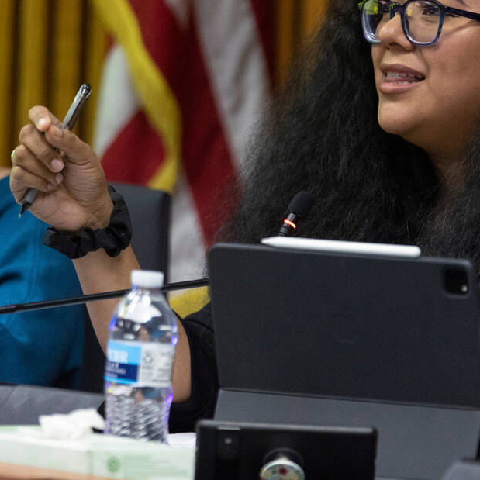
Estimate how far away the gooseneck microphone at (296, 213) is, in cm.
489.6
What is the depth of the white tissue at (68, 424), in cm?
452.8
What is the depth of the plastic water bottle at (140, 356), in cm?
466.6
